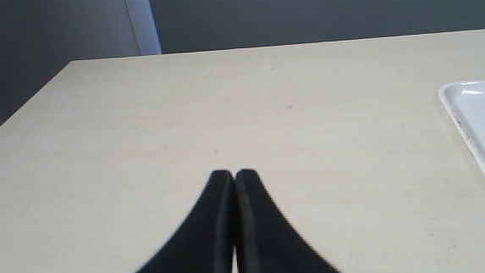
Is the tray located at (476, 122) beyond where the jaws end up after a 4.9 in advance along their pointing direction?
yes
Measure the sideways offset of the tray located at (476, 122) from the jaws. Round it.
right: 10 in
